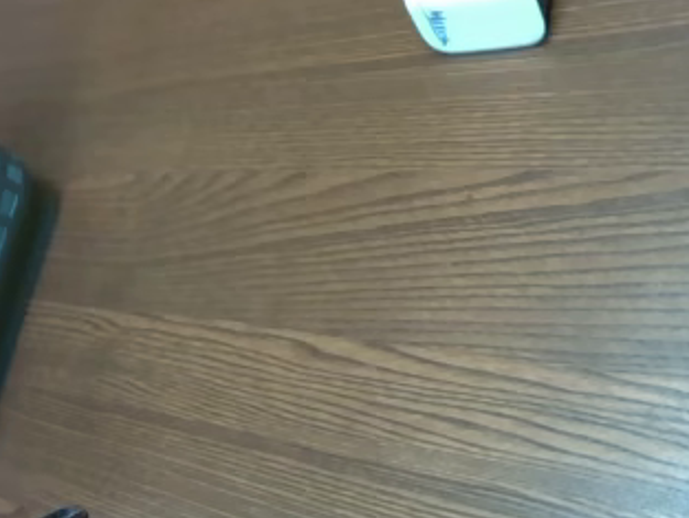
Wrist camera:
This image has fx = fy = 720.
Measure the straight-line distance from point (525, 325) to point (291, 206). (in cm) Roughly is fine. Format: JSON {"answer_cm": 21}
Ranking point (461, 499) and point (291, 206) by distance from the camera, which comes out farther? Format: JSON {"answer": "point (291, 206)"}
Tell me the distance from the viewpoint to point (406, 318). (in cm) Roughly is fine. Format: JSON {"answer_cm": 45}
